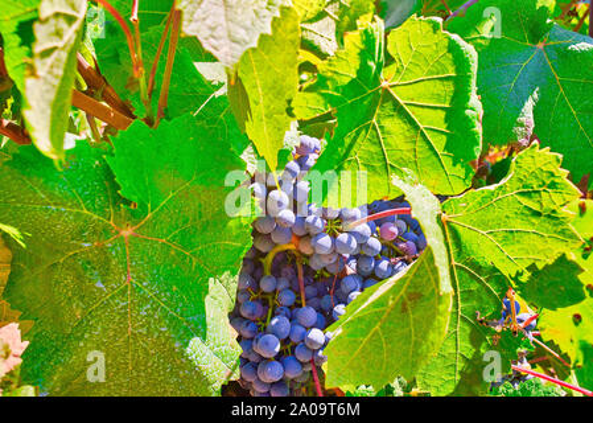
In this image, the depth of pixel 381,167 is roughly 42.4 cm.
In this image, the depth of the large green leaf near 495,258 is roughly 41.4 cm.
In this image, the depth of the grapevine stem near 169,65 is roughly 40.0 cm.
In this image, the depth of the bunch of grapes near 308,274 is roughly 48.2 cm.
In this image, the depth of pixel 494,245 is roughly 41.2 cm.
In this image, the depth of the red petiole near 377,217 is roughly 44.6 cm.
